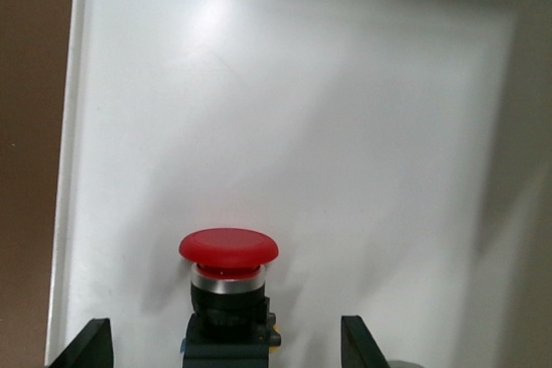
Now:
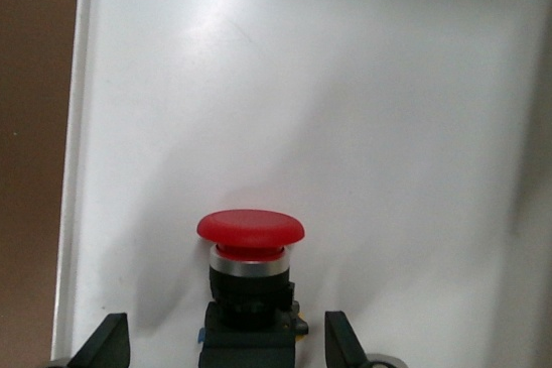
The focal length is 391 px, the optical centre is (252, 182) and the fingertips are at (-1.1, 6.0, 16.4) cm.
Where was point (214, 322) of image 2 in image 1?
[195, 333]
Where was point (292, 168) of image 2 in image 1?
[270, 189]
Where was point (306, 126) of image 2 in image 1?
[284, 151]
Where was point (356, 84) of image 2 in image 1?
[332, 112]
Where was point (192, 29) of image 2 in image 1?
[177, 60]
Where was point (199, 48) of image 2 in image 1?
[184, 78]
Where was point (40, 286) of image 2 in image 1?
[37, 291]
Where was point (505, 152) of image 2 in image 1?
[472, 174]
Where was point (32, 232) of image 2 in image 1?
[28, 239]
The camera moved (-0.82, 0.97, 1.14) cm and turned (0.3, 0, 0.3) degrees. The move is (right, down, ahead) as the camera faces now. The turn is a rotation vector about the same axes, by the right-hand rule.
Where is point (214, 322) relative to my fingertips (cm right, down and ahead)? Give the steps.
Match in image 1: (195, 333)
Lens distortion: small
With the camera's turn undone = (195, 333) rotated by (-0.3, 0, -0.3) degrees = (196, 336)
Parallax in x = 196 - 214 = -18 px
Pixels from centre = 196 - 252 = -56 px
Depth = (focal length · move right - pixels from centre · move ahead) / parallax = (391 · (-0.82) - (-56) · 1.14) / (-18) = (-320.62 - (-63.84)) / (-18) = -256.78 / (-18) = 14.3 cm
Right of the camera = (x - centre x) · depth / focal length = (214 - 252) · 14.3 / 391 = -1.4 cm
Down from the camera = (y - centre y) · depth / focal length = (322 - 182) · 14.3 / 391 = 5.1 cm
From the fingertips = (right, down, depth) - fingertips = (-1.4, 5.1, 14.3) - (-1.1, 6.0, 16.4) = (-0.3, -0.9, -2.1) cm
Between the fingers? maybe
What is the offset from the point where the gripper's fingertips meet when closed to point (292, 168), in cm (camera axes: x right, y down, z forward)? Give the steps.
Match in image 1: (270, 189)
Lens distortion: small
With the camera's turn undone = (270, 189) rotated by (-0.3, 0, -0.3) degrees = (270, 191)
Parallax in y = 191 - 168 = 23 px
Pixels from centre = 191 - 182 = 9 px
Depth = (focal length · move down - pixels from centre · move ahead) / parallax = (391 · 0.97 - 9 · 1.14) / 23 = (379.27 - 10.26) / 23 = 369.01 / 23 = 16.0 cm
Right of the camera = (x - centre x) · depth / focal length = (292 - 252) · 16.0 / 391 = 1.6 cm
Down from the camera = (y - centre y) · depth / focal length = (168 - 182) · 16.0 / 391 = -0.6 cm
From the fingertips = (right, down, depth) - fingertips = (1.6, -0.6, 16.0) - (-1.1, 6.0, 16.4) = (2.7, -6.6, -0.4) cm
Between the fingers? no
